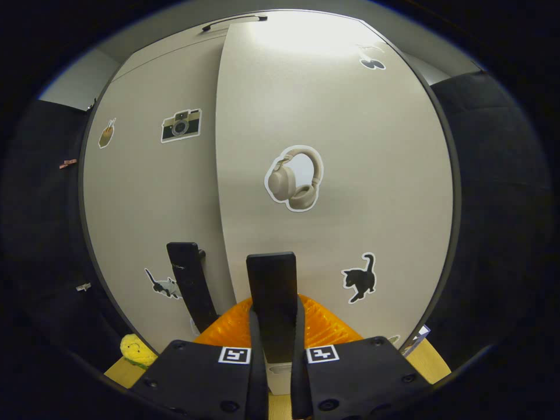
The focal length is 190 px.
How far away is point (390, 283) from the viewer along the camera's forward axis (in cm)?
14.6

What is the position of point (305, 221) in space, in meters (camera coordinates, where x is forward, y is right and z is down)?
(0.140, 0.020, 0.010)

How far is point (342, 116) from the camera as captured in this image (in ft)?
0.43

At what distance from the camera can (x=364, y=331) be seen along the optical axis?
0.15 meters

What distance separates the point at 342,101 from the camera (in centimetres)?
13.0

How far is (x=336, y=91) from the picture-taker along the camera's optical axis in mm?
129

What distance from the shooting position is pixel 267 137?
134mm

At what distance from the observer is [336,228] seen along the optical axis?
141mm

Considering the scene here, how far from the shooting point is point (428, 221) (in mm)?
139

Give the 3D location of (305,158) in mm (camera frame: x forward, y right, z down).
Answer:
(136, 19, -44)

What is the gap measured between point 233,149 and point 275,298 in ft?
0.41

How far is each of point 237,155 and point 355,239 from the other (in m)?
0.12

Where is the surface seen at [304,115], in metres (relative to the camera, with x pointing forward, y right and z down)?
(0.132, 0.020, -0.086)

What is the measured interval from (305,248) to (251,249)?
0.04 meters

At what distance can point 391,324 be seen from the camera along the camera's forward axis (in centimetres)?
15.0

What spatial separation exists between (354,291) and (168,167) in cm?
23.3

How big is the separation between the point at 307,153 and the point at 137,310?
1.113ft

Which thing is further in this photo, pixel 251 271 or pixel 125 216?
pixel 125 216

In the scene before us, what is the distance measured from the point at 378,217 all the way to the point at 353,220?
24 mm

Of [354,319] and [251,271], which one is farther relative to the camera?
[354,319]

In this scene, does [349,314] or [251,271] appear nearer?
[251,271]
